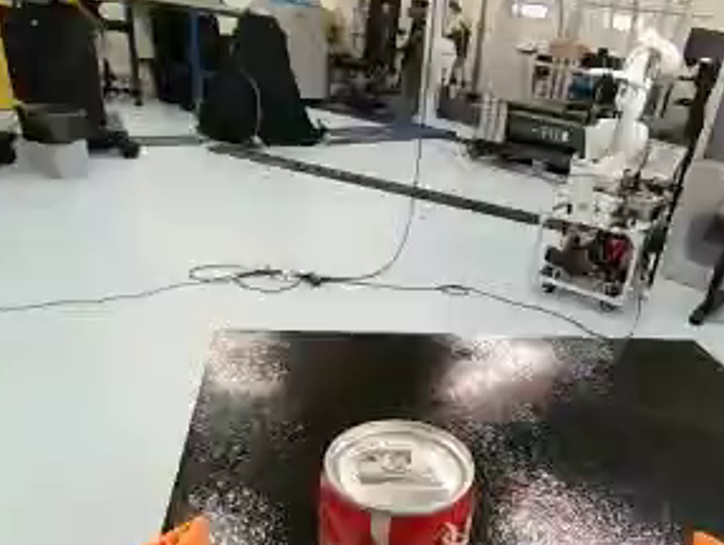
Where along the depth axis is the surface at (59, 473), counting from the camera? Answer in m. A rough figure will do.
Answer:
Roughly 1.5 m
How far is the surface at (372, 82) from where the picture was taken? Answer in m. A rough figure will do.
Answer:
Roughly 8.5 m
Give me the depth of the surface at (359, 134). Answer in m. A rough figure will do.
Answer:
Roughly 7.1 m
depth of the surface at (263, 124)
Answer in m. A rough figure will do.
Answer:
Roughly 5.9 m
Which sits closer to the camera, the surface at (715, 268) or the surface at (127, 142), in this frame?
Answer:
The surface at (715, 268)
